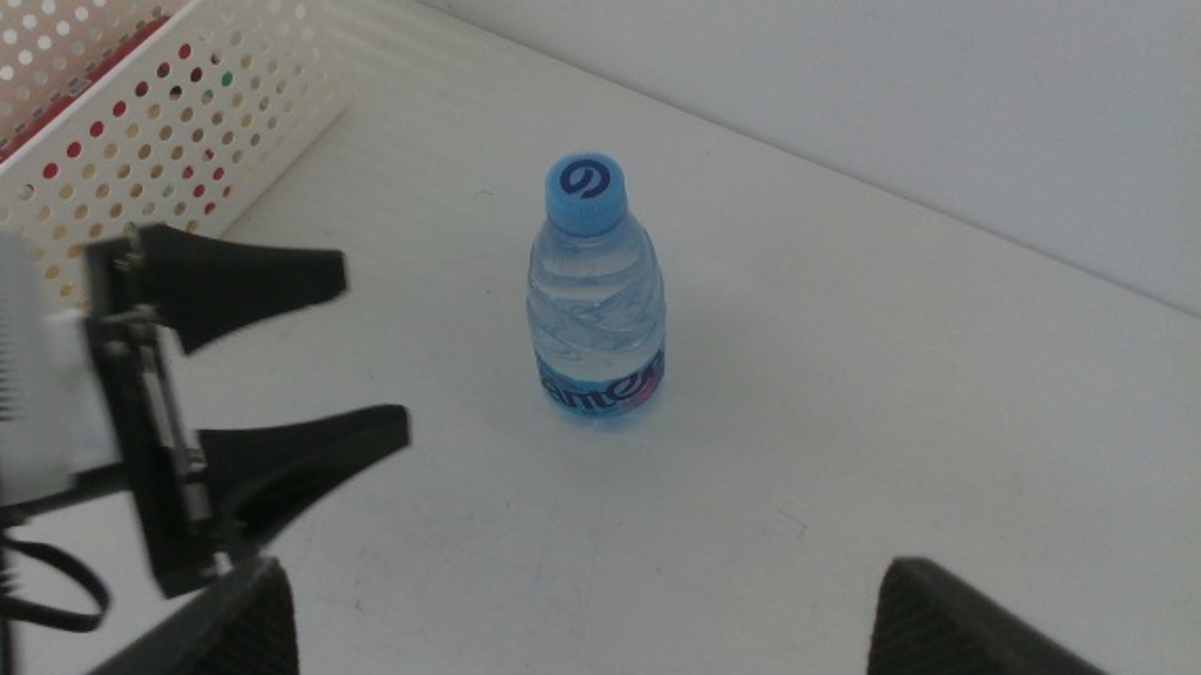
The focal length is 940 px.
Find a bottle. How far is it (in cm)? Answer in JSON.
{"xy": [598, 305], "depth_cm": 40.7}
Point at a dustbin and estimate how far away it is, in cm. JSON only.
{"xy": [177, 95], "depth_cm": 50.4}
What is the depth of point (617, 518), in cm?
47.5
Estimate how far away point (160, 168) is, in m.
0.518
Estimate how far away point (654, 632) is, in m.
0.445
